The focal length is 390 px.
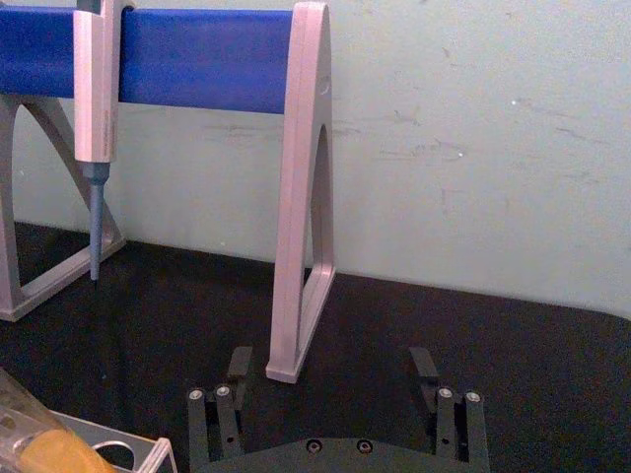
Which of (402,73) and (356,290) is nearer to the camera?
(402,73)

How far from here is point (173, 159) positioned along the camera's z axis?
456 millimetres

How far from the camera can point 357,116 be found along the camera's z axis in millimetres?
386

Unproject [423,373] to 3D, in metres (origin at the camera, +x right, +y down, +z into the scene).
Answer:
(0.042, 0.052, 0.146)

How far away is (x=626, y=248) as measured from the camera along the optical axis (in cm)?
38.3

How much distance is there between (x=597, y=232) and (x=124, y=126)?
20.60 inches

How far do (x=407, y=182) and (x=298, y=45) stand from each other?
0.20 metres

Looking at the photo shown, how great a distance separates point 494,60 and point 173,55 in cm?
26.8

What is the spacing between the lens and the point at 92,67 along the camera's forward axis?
0.27m

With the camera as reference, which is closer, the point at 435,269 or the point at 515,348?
the point at 515,348

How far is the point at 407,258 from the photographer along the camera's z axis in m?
0.44

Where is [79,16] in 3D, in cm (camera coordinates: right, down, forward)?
(-15.7, -14.8, 25.8)

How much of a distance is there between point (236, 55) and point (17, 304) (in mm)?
319

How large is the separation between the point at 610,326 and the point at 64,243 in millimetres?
646

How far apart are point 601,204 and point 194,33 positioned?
0.39 metres

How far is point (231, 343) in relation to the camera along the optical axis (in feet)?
1.17

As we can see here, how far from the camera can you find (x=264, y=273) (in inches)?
18.05

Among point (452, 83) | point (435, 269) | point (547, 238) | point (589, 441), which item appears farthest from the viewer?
point (435, 269)

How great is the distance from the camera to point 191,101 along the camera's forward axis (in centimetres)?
28.6

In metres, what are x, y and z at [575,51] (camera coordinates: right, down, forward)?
(0.219, -0.155, 0.322)

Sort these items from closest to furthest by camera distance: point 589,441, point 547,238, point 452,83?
1. point 589,441
2. point 452,83
3. point 547,238

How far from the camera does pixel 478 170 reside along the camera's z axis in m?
0.38
